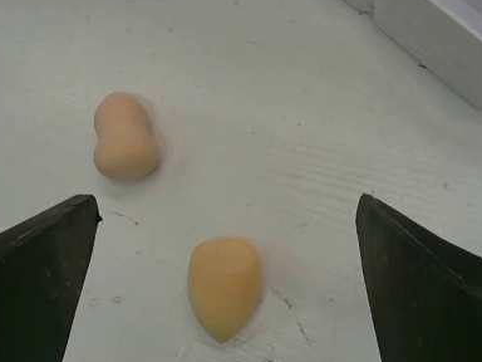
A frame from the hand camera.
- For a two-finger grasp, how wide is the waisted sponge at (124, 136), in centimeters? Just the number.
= 3.4
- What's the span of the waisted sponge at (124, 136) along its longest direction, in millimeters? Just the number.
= 55
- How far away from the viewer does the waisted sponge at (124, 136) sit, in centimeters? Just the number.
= 29.0
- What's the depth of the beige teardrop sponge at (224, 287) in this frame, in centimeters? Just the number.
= 26.2
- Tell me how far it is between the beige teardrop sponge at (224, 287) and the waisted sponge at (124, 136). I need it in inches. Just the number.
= 4.1
